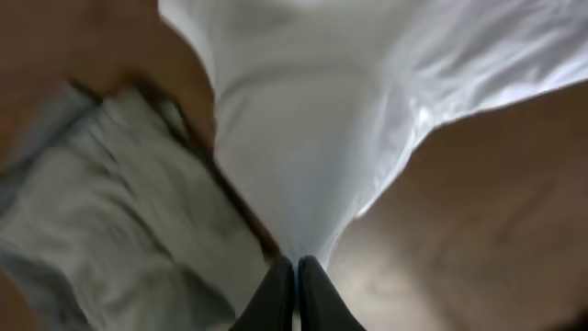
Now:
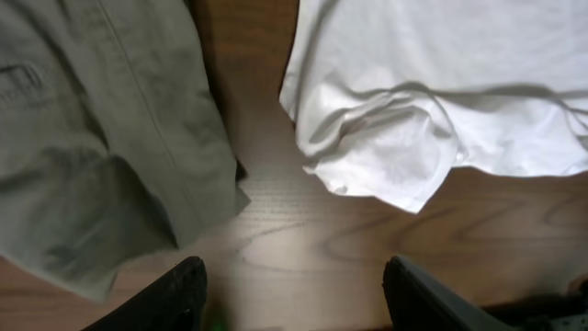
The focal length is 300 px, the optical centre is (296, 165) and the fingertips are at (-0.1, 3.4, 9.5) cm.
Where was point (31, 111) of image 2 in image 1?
[122, 250]
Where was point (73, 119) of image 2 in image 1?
[146, 247]
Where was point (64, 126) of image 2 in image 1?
[143, 253]
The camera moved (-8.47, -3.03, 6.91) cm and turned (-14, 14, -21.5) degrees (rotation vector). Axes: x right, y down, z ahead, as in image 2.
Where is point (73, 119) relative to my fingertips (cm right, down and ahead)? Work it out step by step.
In image 1: (146, 247)
Lens distortion: small
Without the rotation = (146, 247) rotated by (14, -14, 21.5) degrees = (34, 96)
Shift in x = 34 - 73 = -39 px
Pixels from centre = 34 - 296 = -262 px
Depth = (focal length * move right - pixels from centre * move ahead) / shift = (300 * (-8.47) - (-262) * 6.91) / (-39) = (-2541 - (-1810.42)) / (-39) = -730.58 / (-39) = 18.7 cm
Right of the camera ~ -14.1 cm
Down from the camera ~ -3.0 cm
Offset = (right, down, depth) - fingertips = (-14.1, -3.0, 18.7) - (-0.1, 3.4, 9.5) = (-14.0, -6.4, 9.2) cm
Between the fingers? no
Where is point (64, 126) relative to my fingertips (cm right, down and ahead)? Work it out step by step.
In image 1: (143, 253)
Lens distortion: small
Without the rotation = (143, 253) rotated by (14, -14, 21.5) degrees = (28, 101)
Shift in x = 28 - 64 = -36 px
Pixels from centre = 28 - 296 = -268 px
Depth = (focal length * move right - pixels from centre * move ahead) / shift = (300 * (-8.47) - (-268) * 6.91) / (-36) = (-2541 - (-1851.88)) / (-36) = -689.12 / (-36) = 19.1 cm
Right of the camera ~ -15.0 cm
Down from the camera ~ -2.6 cm
Offset = (right, down, depth) - fingertips = (-15.0, -2.6, 19.1) - (-0.1, 3.4, 9.5) = (-14.9, -6.0, 9.6) cm
Between the fingers? no
